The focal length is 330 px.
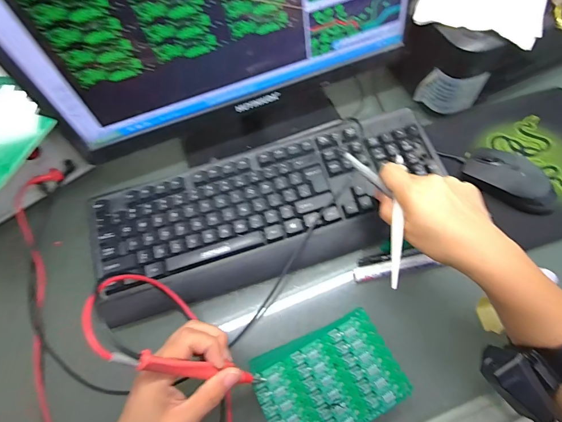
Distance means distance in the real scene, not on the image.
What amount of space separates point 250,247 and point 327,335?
0.129m

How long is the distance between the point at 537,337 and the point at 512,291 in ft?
0.145

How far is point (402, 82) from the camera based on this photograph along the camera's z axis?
510 millimetres

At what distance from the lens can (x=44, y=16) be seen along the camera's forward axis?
0.951 ft

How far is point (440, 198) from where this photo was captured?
290 millimetres

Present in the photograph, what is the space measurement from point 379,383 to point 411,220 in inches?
6.14

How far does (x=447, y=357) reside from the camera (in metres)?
0.405

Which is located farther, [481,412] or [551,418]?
[481,412]

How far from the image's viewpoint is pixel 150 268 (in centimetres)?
37.8

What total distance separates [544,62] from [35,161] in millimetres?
678

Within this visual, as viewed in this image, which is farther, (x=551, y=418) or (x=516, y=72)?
(x=516, y=72)

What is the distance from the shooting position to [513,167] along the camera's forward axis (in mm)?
381

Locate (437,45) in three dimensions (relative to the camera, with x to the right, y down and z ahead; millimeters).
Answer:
(222, -235, 462)

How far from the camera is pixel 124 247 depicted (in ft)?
1.279

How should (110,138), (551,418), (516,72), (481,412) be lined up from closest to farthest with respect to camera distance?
1. (551,418)
2. (481,412)
3. (110,138)
4. (516,72)

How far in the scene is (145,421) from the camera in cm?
25.5

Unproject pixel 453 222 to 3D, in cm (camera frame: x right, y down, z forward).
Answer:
(14.9, 1.0, 27.9)

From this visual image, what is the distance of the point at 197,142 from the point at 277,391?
0.325 m

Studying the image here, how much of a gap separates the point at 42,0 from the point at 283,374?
1.276ft

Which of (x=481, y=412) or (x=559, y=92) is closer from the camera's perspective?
(x=481, y=412)

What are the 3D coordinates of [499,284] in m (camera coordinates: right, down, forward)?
(0.179, 0.060, 0.263)

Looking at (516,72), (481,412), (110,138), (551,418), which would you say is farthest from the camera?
(516,72)

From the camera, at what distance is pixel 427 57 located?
476 mm
